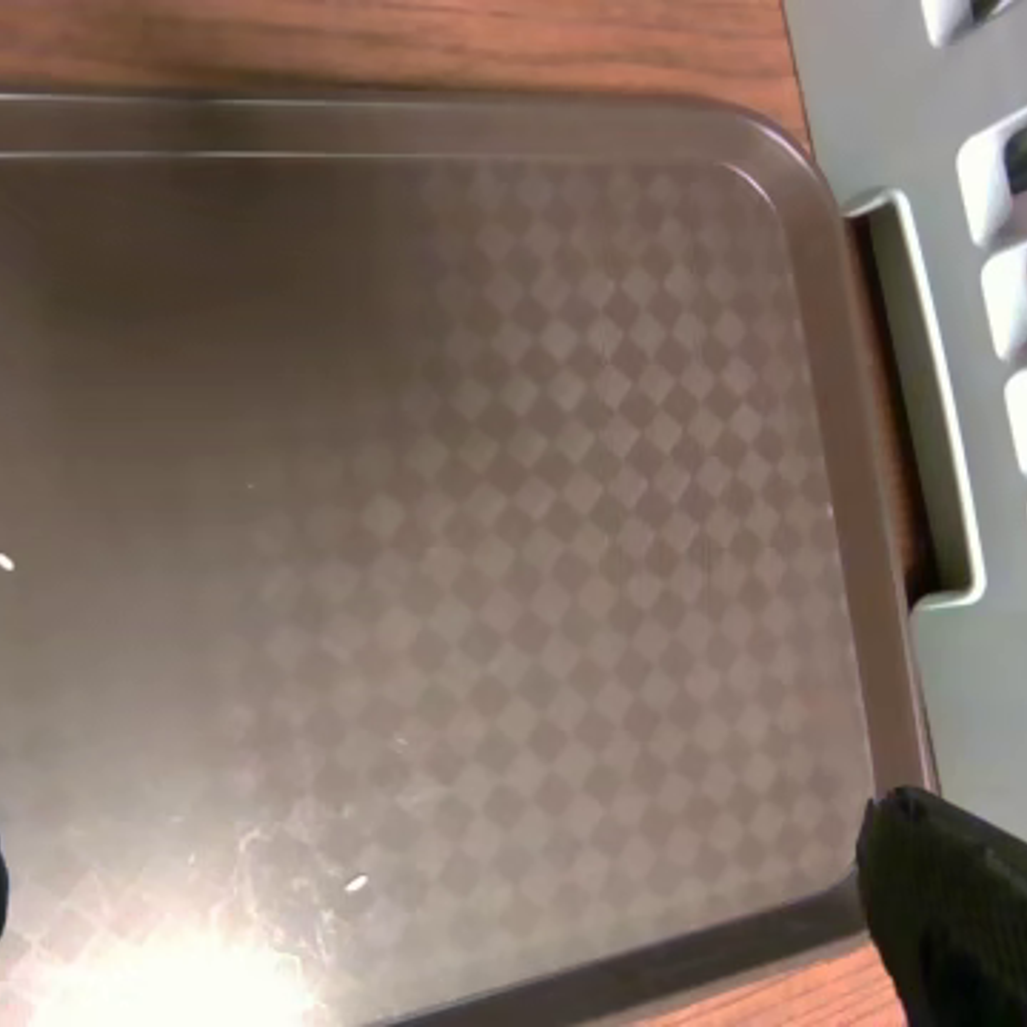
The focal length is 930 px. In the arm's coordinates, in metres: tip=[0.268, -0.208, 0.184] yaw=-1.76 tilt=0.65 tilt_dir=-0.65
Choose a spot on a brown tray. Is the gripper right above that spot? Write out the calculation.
Brown tray: pixel (209, 474)
Where the gripper would land: (214, 700)
Gap right in the image: about -0.005 m
Gap up in the image: about 0.066 m
Image right, in the arm's axes = (cos(yaw), sin(yaw)) = (cos(-1.76), sin(-1.76)) = (-0.188, -0.982)
Image up, in the arm's axes = (-sin(yaw), cos(yaw)) = (0.982, -0.188)
Move = gap right * image right + gap up * image up = -0.005 * (-0.188, -0.982) + 0.066 * (0.982, -0.188) = (0.066, -0.007) m
New position = tip + move = (0.268, -0.208) + (0.066, -0.007) = (0.334, -0.215) m
Length of the move = sqrt(0.066^2 + (-0.007)^2) = 0.066 m
Lined up (within 0.02 m)? 0.066 >= 0.02, so no
